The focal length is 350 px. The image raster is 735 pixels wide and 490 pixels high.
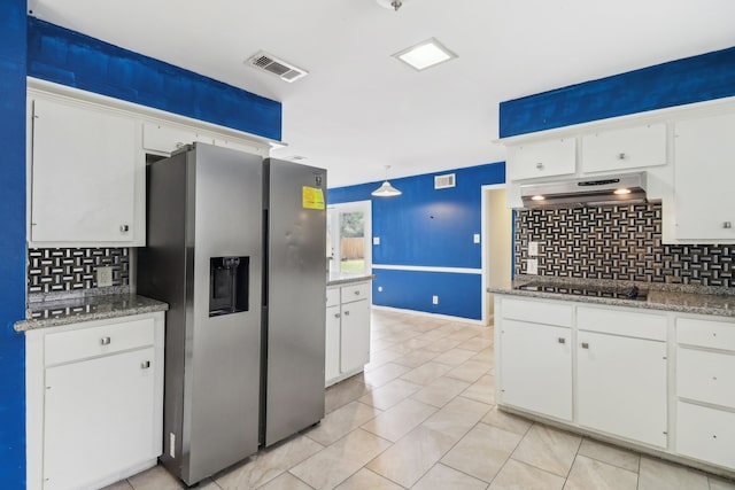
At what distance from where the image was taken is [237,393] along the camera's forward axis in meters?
2.03

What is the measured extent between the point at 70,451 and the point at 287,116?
2.89 meters

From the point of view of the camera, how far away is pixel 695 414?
2.01 m

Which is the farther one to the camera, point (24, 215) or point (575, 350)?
point (575, 350)

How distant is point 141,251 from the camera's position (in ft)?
7.72

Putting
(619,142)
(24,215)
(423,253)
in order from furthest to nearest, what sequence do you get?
(423,253), (619,142), (24,215)

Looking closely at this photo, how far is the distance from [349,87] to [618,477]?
120 inches

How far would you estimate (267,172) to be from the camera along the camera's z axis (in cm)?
221

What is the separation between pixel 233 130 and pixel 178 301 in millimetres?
1401

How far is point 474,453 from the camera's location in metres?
2.19

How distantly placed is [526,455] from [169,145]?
3033 mm

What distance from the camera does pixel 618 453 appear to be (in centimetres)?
219

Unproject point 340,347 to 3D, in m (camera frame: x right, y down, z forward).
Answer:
(-0.25, 0.94, 3.26)

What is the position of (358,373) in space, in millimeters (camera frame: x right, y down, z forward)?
(-86, 1289, 3533)

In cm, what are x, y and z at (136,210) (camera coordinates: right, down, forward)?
(-144, -21, 219)

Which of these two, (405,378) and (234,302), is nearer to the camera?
(234,302)

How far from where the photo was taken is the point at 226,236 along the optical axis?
1.99 m

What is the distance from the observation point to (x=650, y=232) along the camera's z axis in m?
2.69

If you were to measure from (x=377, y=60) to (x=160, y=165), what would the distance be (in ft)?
4.99

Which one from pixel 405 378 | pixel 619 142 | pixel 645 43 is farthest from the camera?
pixel 405 378

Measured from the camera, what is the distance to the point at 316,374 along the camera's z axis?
2.49m

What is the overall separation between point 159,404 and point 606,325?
2790mm

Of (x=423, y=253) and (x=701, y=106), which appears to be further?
(x=423, y=253)
